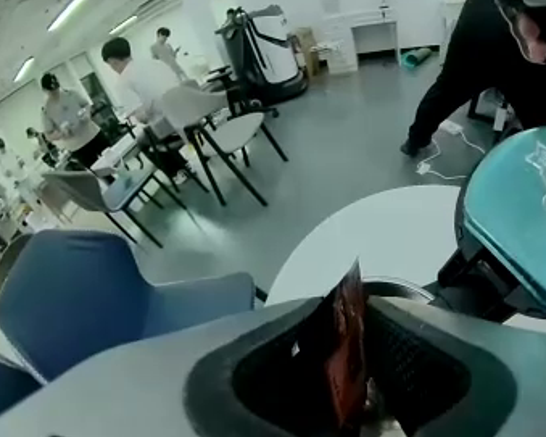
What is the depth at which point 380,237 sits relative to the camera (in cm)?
40.0

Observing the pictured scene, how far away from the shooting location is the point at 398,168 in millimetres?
1467

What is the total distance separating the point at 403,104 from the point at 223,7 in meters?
5.876

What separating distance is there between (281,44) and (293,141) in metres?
1.413

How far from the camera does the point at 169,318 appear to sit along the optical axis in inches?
32.49

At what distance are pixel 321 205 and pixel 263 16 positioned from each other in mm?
2420

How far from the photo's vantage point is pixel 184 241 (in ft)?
6.030

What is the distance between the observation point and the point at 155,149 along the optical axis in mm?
1898

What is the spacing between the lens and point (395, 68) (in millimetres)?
2591

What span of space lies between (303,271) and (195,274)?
1.310 meters

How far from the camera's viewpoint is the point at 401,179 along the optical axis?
139.5 cm

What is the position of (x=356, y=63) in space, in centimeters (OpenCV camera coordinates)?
(110.8, -222.9, 291.3)

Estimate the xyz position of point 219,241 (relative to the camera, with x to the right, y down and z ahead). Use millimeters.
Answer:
(-356, 152, 1696)

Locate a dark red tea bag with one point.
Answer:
[348, 344]

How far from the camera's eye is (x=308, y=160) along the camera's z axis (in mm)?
1919

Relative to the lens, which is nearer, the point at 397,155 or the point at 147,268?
the point at 397,155

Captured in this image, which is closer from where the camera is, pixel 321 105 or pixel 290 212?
pixel 290 212
